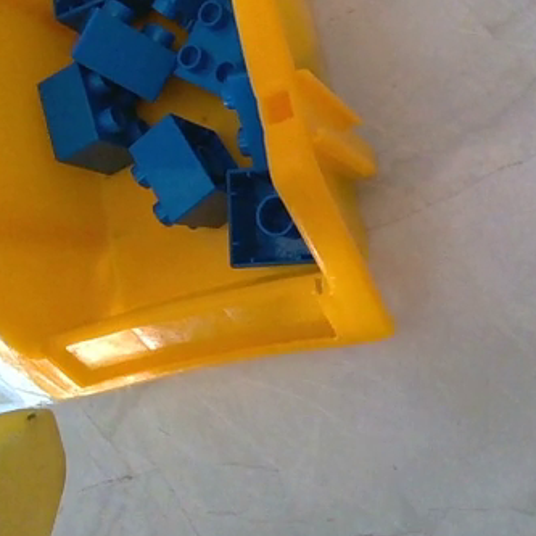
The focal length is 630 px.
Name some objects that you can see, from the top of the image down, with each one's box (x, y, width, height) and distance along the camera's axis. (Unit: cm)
1. blue toy block: [72, 2, 103, 99], 21.9 cm
2. blue toy block: [39, 64, 106, 110], 21.7 cm
3. blue toy block: [222, 68, 45, 103], 18.9 cm
4. blue toy block: [130, 114, 107, 115], 20.2 cm
5. blue toy block: [227, 169, 87, 100], 20.3 cm

